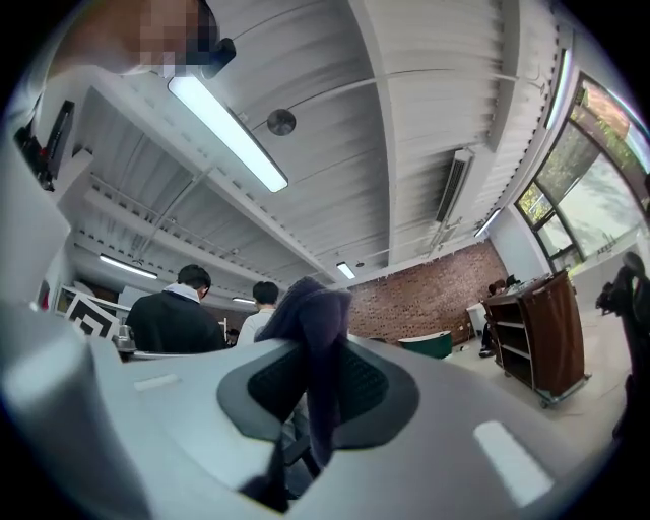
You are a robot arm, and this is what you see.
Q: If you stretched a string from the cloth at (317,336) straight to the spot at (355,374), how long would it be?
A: 1.2 inches or so.
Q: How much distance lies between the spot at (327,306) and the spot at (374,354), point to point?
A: I get 1.5 inches.
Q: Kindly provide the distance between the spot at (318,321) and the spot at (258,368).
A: roughly 1.7 inches
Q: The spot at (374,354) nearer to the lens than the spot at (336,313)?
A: Yes
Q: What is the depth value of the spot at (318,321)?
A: It's roughly 3.5 inches from the lens.
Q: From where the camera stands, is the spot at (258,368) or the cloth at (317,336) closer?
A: The spot at (258,368) is nearer.
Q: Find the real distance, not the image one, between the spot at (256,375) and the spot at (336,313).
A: 2.2 inches
